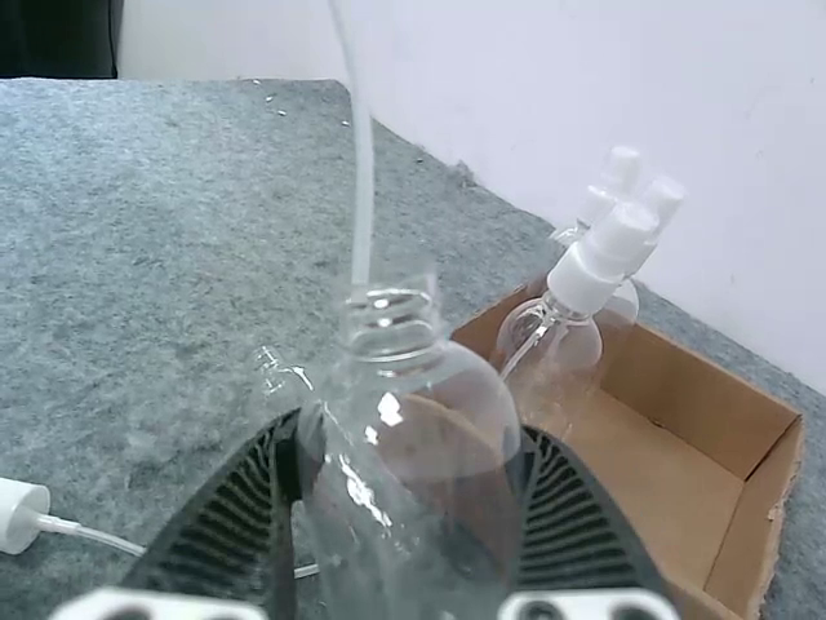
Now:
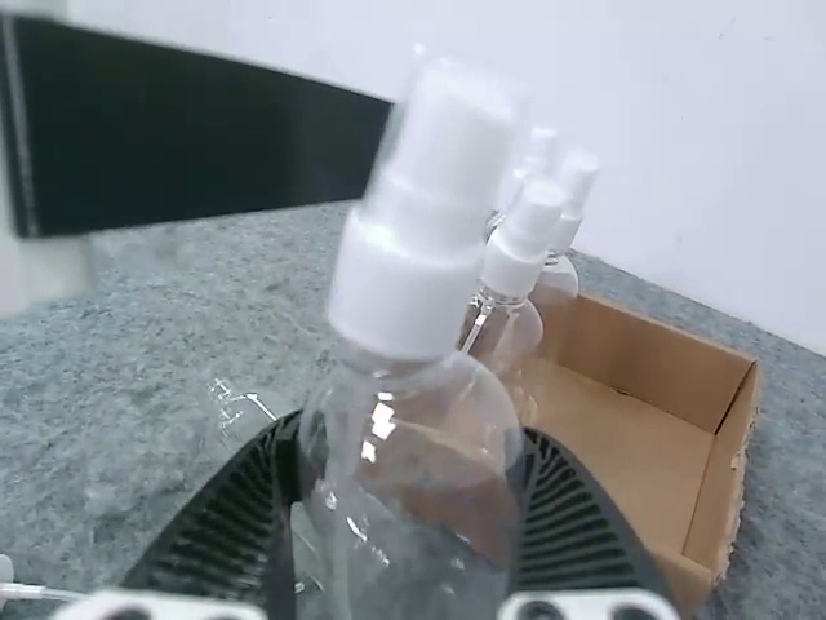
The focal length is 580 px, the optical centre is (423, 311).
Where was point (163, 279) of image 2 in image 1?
[216, 239]
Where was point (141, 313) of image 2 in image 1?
[192, 269]
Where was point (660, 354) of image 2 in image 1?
[703, 391]
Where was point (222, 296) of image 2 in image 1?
[272, 265]
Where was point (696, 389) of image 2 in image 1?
[734, 432]
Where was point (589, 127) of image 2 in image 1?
[656, 151]
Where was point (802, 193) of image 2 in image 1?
out of view
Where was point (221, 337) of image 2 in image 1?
[267, 306]
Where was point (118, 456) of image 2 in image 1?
[158, 407]
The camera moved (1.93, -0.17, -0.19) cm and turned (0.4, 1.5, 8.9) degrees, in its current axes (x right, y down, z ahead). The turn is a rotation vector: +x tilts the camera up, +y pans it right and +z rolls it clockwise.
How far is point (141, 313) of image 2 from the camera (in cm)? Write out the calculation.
Same point in image 1: (192, 269)
Lens distortion: small
Corrected for the turn = (192, 269) rotated by (-0.4, -1.5, -8.9) degrees = (171, 310)
Disparity in x = 171 - 141 = 30 px
Pixels from centre = 171 - 423 = -252 px
Depth = (focal length * move right - pixels from centre * move ahead) / disparity = (580 * 1.93 - (-252) * (-0.19)) / 30 = (1119.4 - 47.88) / 30 = 1071.52 / 30 = 35.7 cm
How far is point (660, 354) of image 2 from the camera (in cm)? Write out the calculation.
Same point in image 1: (703, 391)
Lens distortion: small
Corrected for the turn = (703, 391) rotated by (-0.4, -1.5, -8.9) degrees = (694, 351)
Disparity in x = 694 - 660 = 34 px
Pixels from centre = 694 - 423 = 271 px
Depth = (focal length * move right - pixels from centre * move ahead) / disparity = (580 * 1.93 - 271 * (-0.19)) / 34 = (1119.4 - (-51.49)) / 34 = 1170.89 / 34 = 34.4 cm
